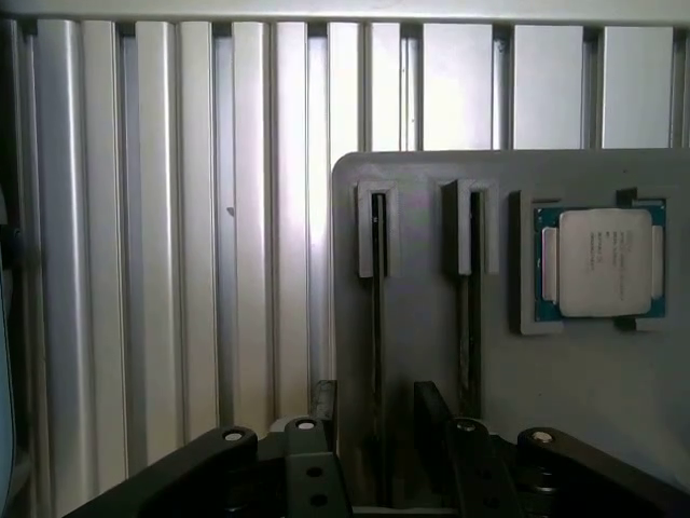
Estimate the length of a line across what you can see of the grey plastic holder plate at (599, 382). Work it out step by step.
Actual size ~ 12.1 cm
Edge pixels: (510, 152), (516, 436)
Size in pixels = sqrt((516 - 510)**2 + (436 - 152)**2) = 284 px
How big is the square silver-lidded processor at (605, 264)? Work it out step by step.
Actual size ~ 4.3 cm
Edge pixels: (605, 208), (605, 316)
Size in pixels = 316 - 208 = 108 px
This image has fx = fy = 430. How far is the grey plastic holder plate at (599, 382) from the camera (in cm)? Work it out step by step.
Depth = focal length * actual size / size in pixels = 430 * 12.1 / 284 = 18.3 cm
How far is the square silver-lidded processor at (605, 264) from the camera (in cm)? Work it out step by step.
Depth = focal length * actual size / size in pixels = 430 * 4.3 / 108 = 17.1 cm
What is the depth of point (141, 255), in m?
0.185
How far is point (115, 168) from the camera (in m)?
0.182
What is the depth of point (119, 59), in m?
0.182
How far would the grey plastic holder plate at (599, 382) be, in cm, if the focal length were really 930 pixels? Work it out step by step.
Depth = focal length * actual size / size in pixels = 930 * 12.1 / 284 = 39.6 cm
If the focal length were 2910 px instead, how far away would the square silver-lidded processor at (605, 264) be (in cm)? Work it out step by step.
Depth = focal length * actual size / size in pixels = 2910 * 4.3 / 108 = 115.9 cm
